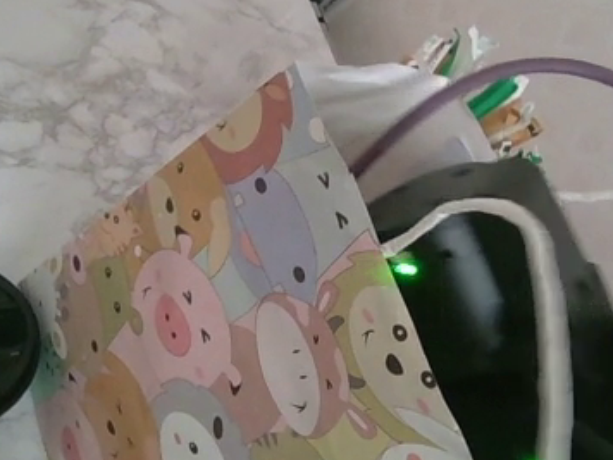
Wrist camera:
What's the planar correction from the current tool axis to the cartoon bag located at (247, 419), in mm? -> Left 18 mm / down 135 mm.
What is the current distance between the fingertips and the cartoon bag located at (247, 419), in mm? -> 169 mm.
